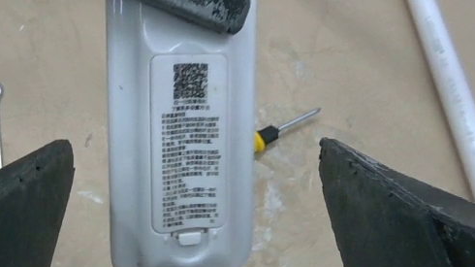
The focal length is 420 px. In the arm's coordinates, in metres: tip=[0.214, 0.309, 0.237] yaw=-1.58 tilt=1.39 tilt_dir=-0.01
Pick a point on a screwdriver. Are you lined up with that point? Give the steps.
Screwdriver: at (269, 133)
Going straight down, the gripper lands at: (195, 150)
Offset right in the image: about 0.065 m
Offset up in the image: about 0.099 m
Image right, in the arm's axes = (cos(yaw), sin(yaw)) = (cos(-1.58), sin(-1.58)) = (-0.009, -1.000)
Image up, in the arm's axes = (-sin(yaw), cos(yaw)) = (1.000, -0.009)
Move = offset right * image right + offset up * image up = 0.065 * (-0.009, -1.000) + 0.099 * (1.000, -0.009) = (0.098, -0.066) m
Goal = tip + move = (0.214, 0.309) + (0.098, -0.066) = (0.312, 0.243) m
Distance to move = sqrt(0.098^2 + (-0.066)^2) = 0.118 m
Lined up (within 0.02 m)? 0.118 >= 0.02, so no
